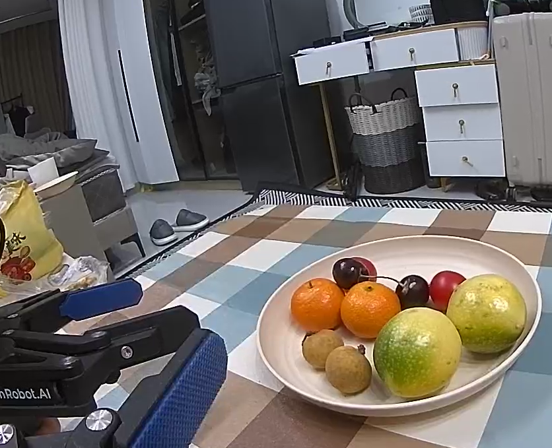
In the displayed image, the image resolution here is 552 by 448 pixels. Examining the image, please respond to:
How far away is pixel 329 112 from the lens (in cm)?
218.0

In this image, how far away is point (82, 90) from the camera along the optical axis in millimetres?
3189

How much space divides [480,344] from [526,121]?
1.50 meters

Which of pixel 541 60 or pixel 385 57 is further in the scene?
pixel 385 57

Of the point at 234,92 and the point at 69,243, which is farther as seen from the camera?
the point at 234,92

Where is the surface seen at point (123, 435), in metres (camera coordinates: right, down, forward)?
(-0.035, 0.042, 0.073)

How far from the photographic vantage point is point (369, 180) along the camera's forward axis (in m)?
2.00

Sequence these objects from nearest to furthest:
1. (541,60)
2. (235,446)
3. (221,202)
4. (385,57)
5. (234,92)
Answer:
(235,446), (541,60), (385,57), (234,92), (221,202)

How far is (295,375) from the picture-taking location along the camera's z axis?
9.93 inches

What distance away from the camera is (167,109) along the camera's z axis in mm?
3070

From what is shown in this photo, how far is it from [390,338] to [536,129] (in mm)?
1528

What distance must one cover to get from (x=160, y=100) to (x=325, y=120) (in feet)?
5.07

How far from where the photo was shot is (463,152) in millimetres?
1592

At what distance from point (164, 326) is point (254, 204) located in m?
2.21

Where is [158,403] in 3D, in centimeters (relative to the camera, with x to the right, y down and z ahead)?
(-2.9, 3.9, 8.3)

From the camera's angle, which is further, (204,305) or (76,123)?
(76,123)

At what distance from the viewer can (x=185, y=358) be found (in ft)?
0.33

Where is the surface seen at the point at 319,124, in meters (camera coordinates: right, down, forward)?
(0.228, -0.555, 2.214)

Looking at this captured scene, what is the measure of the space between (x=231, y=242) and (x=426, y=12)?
166.5 centimetres

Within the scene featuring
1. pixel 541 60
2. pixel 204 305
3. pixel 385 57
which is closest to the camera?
pixel 204 305

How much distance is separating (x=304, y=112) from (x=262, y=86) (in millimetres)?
290

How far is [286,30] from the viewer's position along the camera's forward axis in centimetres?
202.3

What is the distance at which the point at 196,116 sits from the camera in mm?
2864
